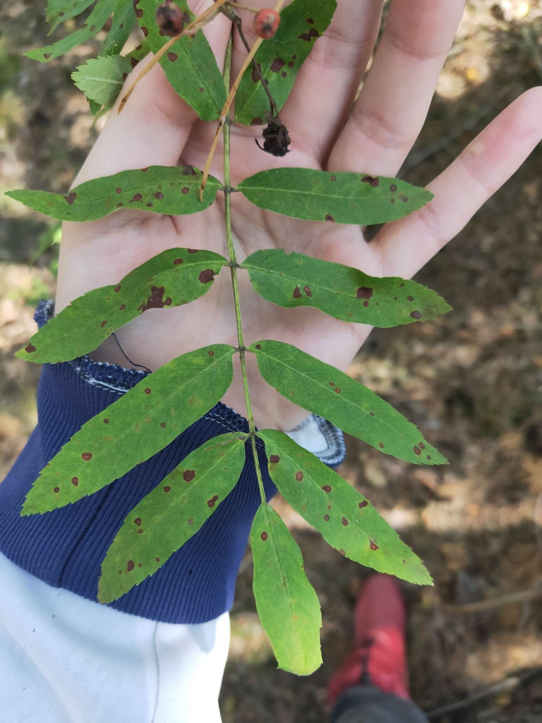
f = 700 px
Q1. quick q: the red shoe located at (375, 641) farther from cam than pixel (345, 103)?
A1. yes

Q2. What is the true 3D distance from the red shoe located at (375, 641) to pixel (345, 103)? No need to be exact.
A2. ~70 cm

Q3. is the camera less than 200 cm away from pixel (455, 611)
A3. yes

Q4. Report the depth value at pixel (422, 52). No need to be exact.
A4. ~57 cm

